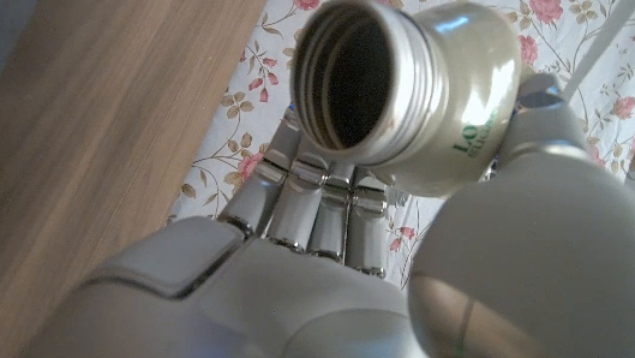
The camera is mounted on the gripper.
sensor-to-spot at pixel column 17, row 224 distance ... 20.0 centimeters
far object the spot at pixel column 169, row 114 vs the spot at pixel column 247, row 21 ... the spot at pixel column 247, row 21
the spot at pixel column 111, row 135 camera range ... 25.1 centimeters
the spot at pixel column 136, row 191 depth ... 31.2 centimeters
the spot at pixel column 47, row 25 depth value ... 17.5 centimeters
distance camera to the spot at pixel column 195, row 111 ... 36.7 centimeters
the spot at pixel column 47, row 25 → the spot at pixel column 17, row 224 length ... 12.9 centimeters
